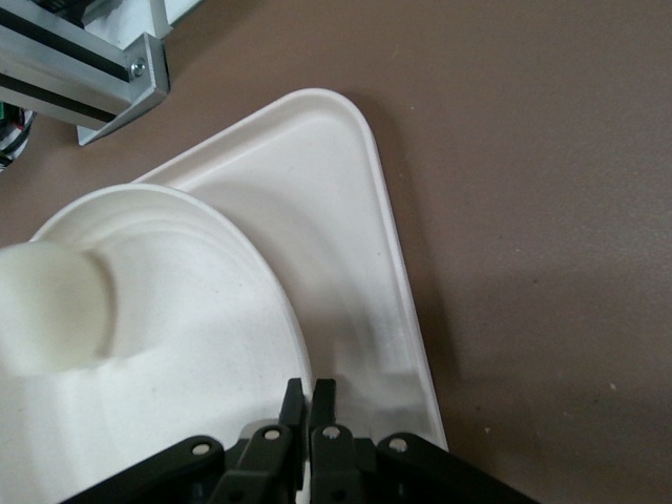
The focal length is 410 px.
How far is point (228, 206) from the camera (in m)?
0.20
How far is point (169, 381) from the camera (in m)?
0.20
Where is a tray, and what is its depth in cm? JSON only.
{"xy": [347, 211], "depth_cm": 16.9}
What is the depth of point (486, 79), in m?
0.15
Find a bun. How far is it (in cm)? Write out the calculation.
Location: (53, 305)
Edges: (57, 244), (57, 372)
Apparent size = 372 - 244 = 128 px
True size ≈ 6.0 cm
Depth = focal length * true size / apparent size = 410 * 6.0 / 128 = 19.2 cm
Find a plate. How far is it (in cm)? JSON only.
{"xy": [158, 315], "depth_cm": 20.4}
